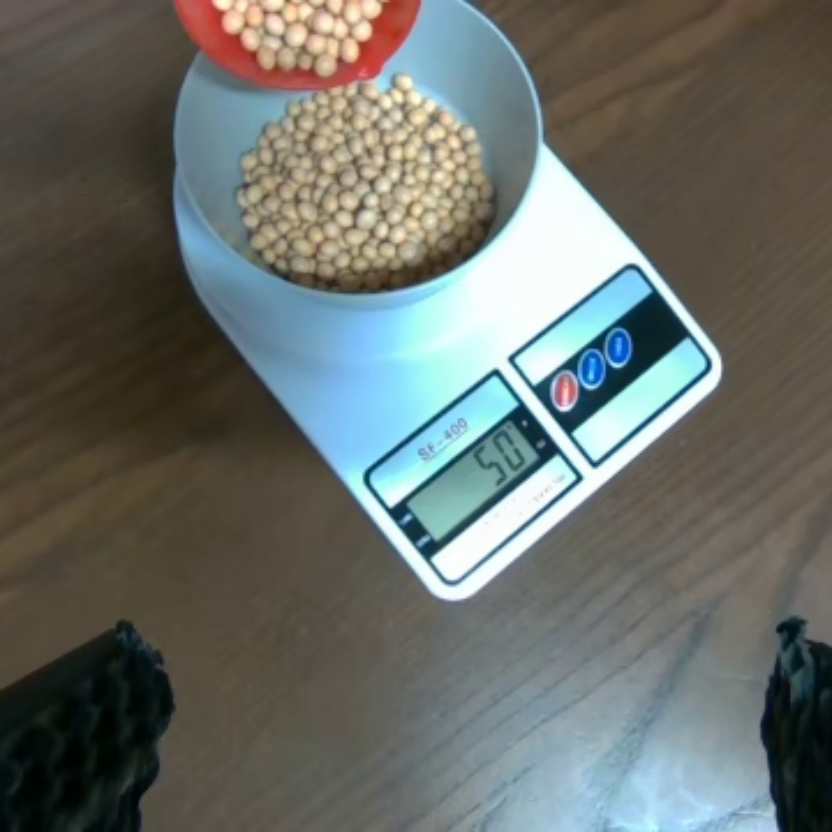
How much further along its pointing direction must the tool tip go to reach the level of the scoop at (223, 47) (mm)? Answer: around 180 millimetres
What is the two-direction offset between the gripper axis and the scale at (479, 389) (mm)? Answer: right 2 millimetres, then down 48 millimetres
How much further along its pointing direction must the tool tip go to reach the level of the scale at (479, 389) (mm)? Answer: around 198 millimetres
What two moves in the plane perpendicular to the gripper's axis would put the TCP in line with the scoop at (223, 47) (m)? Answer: left 0.075 metres, then up 0.073 metres
